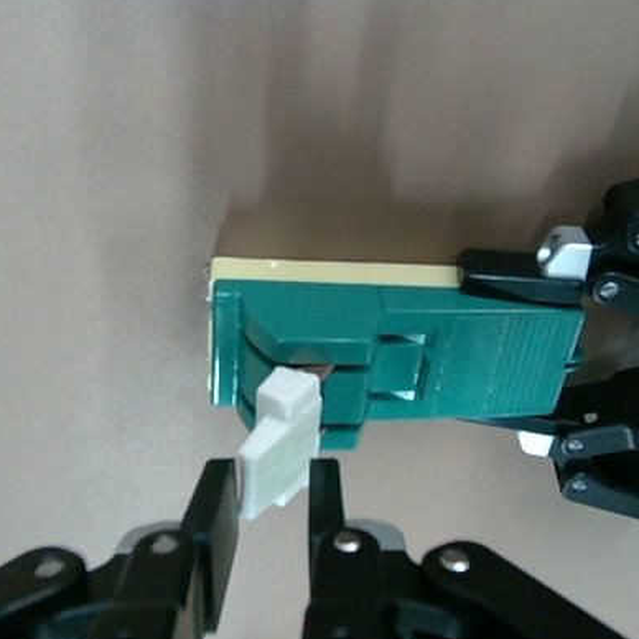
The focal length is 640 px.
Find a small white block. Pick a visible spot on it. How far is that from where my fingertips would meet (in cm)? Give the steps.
Where the fingertips would meet: pixel (273, 503), depth ≈ 16.4 cm
Small white block: pixel (275, 453), depth ≈ 15.5 cm
Ahead = object depth − fingertip depth = 15.5 − 16.4 = -0.9 cm
Right of the fingertips ≈ 0.1 cm
Down from the fingertips ≈ -1.5 cm
Distance = √(ahead² + right² + down²) = √((-0.9)² + 0.1² + (-1.5)²) = 1.8 cm
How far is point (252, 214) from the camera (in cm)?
20.4
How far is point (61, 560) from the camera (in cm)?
11.2
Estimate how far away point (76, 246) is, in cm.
20.3
